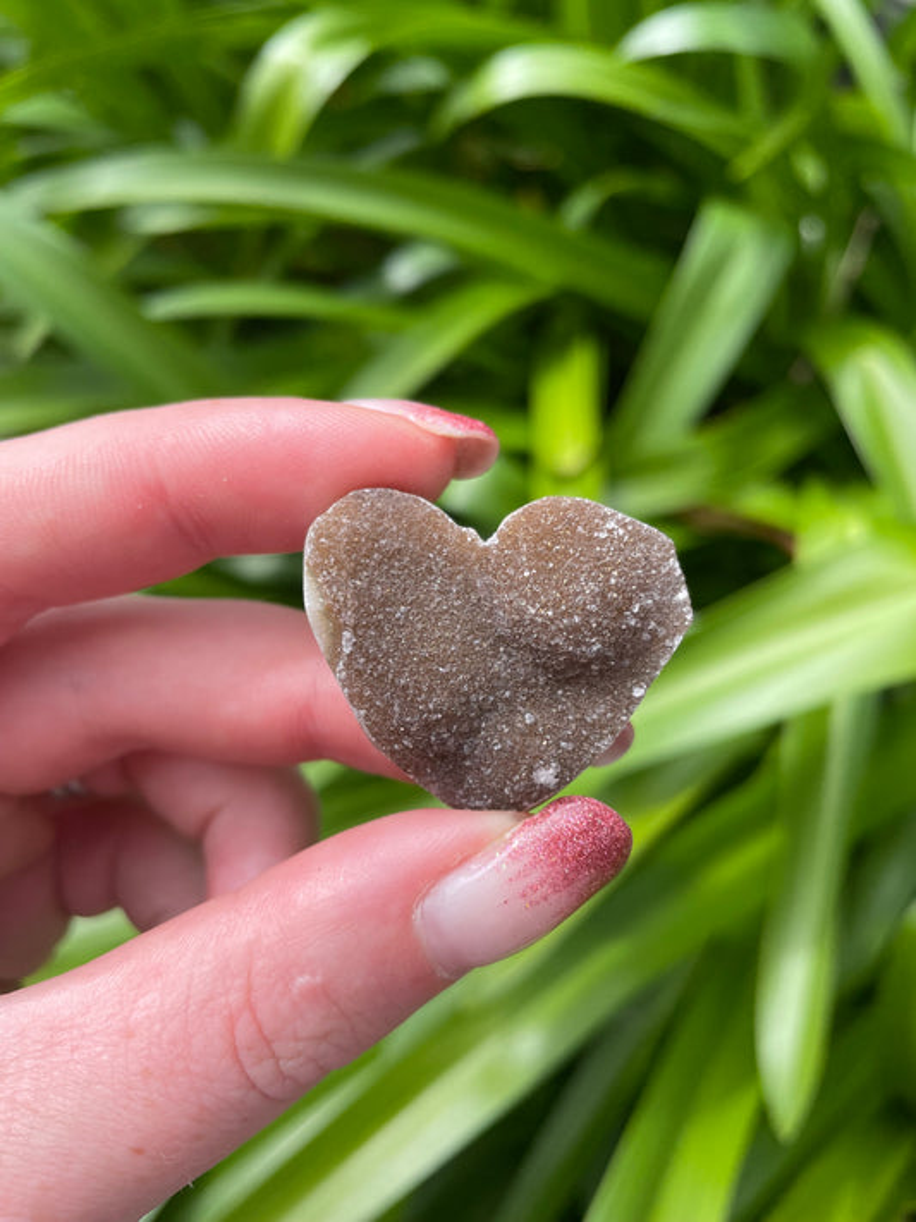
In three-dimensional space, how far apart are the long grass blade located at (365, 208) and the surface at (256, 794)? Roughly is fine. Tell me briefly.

roughly 184 millimetres

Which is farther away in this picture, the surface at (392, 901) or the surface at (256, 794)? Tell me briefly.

The more distant is the surface at (256, 794).

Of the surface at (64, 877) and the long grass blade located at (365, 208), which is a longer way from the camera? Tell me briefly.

The long grass blade located at (365, 208) sits farther back.

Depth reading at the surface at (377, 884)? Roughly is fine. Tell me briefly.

Its depth is about 293 millimetres.

